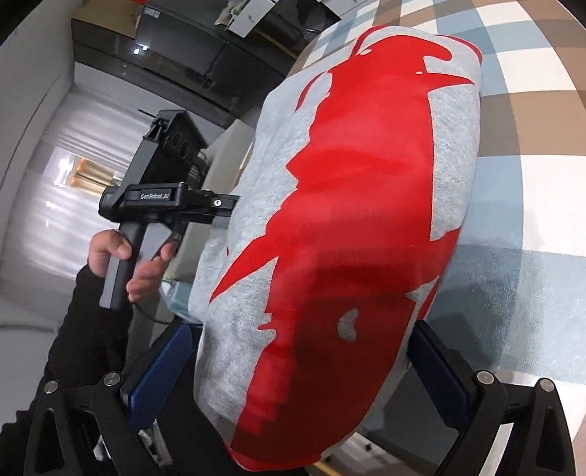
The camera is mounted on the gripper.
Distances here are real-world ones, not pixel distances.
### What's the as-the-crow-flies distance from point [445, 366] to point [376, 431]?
Point [445, 366] and point [376, 431] are 0.075 m apart.

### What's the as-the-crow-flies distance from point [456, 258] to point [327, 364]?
Point [456, 258] and point [327, 364] are 0.088 m apart.

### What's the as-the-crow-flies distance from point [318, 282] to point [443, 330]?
Point [318, 282] and point [443, 330] are 0.075 m apart.

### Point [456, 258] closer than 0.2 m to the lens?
yep

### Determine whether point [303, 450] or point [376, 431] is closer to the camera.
From the camera's viewpoint, the closer of point [303, 450] and point [376, 431] is point [303, 450].

